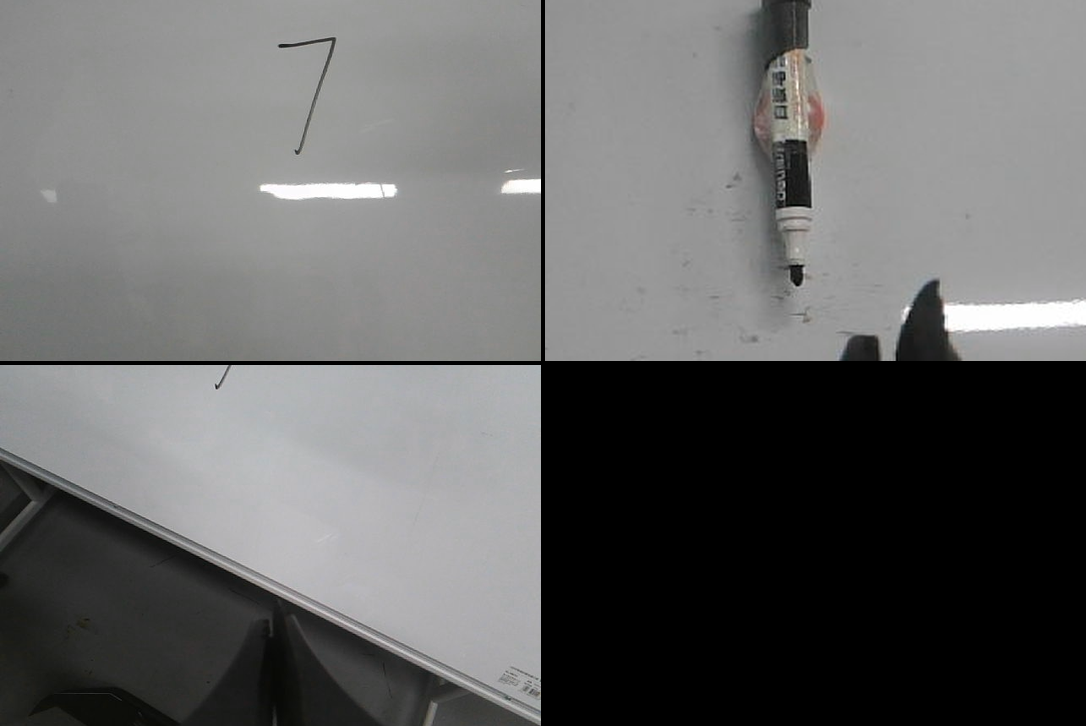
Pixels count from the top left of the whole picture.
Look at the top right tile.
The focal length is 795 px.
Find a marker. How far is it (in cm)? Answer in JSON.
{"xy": [789, 126], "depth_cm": 32.3}
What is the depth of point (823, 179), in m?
0.346
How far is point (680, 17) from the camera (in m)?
0.355
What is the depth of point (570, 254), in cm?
33.1
